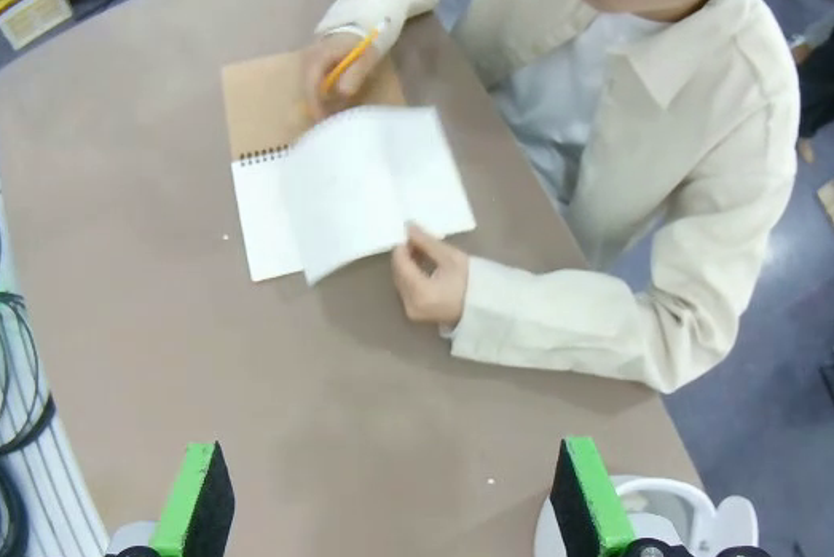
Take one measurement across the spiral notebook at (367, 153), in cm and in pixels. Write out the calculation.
True size ≈ 24.1 cm
Edges: (233, 183), (443, 137)
Size in pixels = sqrt((443 - 233)^2 + (183 - 137)^2) = 215 px
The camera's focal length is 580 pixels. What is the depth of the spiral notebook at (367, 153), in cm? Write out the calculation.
Depth = focal length * true size / size in pixels = 580 * 24.1 / 215 = 65.0 cm
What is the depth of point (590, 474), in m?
0.117
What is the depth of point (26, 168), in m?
0.561
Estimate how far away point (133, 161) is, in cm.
58.3
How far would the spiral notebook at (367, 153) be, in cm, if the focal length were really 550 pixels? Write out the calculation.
Depth = focal length * true size / size in pixels = 550 * 24.1 / 215 = 61.7 cm
